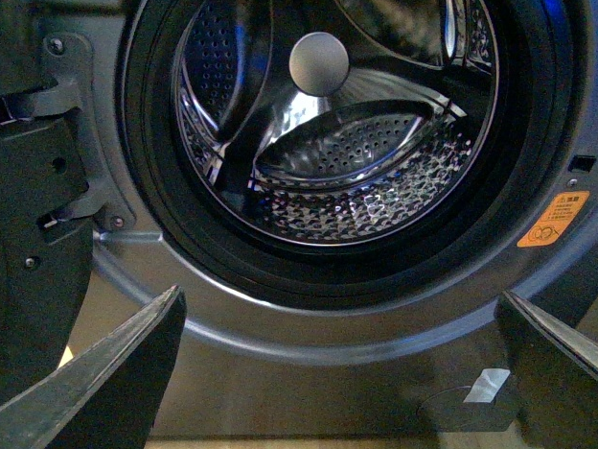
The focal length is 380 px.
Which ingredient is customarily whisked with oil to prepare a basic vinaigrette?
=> Vinegar
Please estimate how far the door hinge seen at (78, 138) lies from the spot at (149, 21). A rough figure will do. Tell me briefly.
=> 11 cm
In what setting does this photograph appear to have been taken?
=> At the front of an open appliance
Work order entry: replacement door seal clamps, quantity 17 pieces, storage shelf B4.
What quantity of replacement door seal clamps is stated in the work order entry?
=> The stated quantity is 17 pieces.
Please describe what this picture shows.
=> The picture shows a close view of an open front-loading washing machine with an empty metal drum, an orange label on the right, and two gripper fingers at the lower corners.
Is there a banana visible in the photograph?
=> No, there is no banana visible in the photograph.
